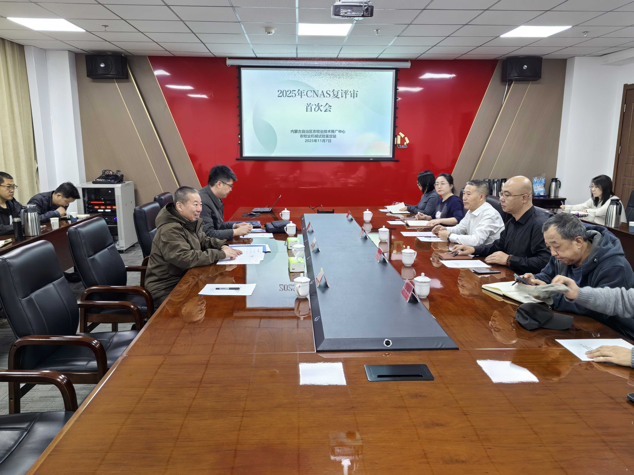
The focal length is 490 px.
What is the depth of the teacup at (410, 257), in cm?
340.1
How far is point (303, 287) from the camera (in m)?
2.647
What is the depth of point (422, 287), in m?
2.683
